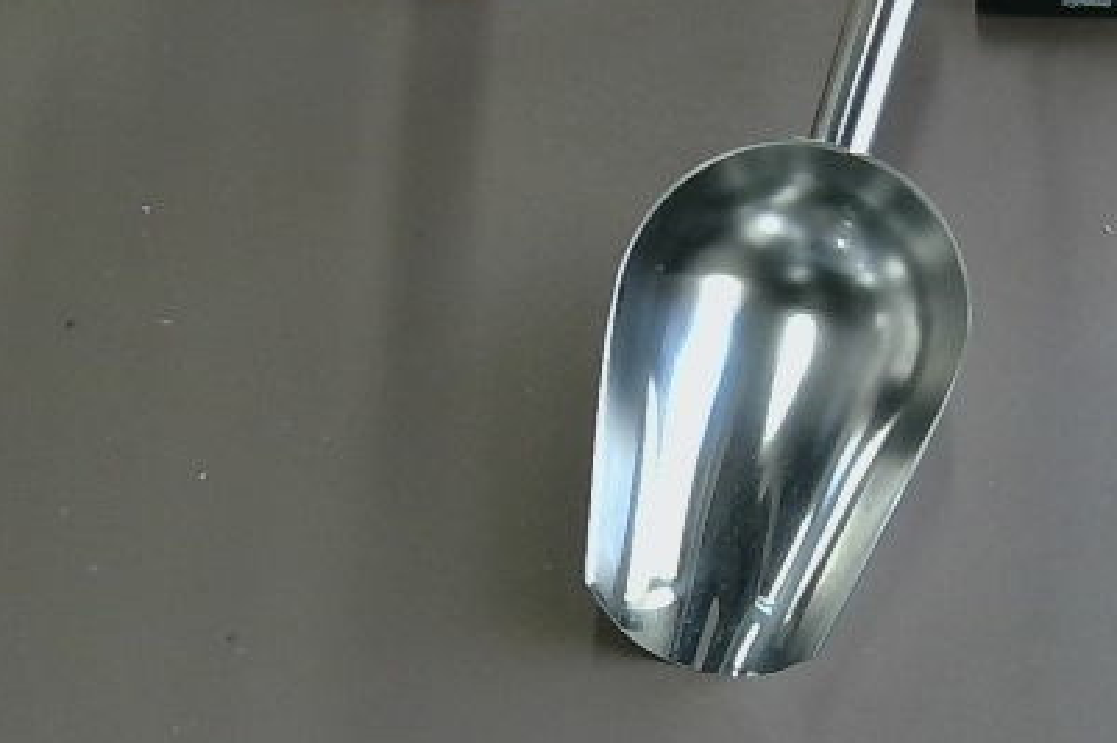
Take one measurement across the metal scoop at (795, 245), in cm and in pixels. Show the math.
Physical span ≈ 8.9 cm
Endpoints: (672, 190), (969, 324)
Span in the image = √((969 - 672)² + (324 - 190)²) = 326 px
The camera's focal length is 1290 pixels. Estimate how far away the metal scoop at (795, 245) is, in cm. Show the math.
Depth = focal length × physical span / span in the image = 1290 × 8.9 / 326 = 35.2 cm
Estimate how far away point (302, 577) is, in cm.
38.1
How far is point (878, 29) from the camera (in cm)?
35.5
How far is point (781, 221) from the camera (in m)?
0.362
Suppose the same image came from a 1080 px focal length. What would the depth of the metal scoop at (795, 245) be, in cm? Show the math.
Depth = focal length × physical span / span in the image = 1080 × 8.9 / 326 = 29.5 cm
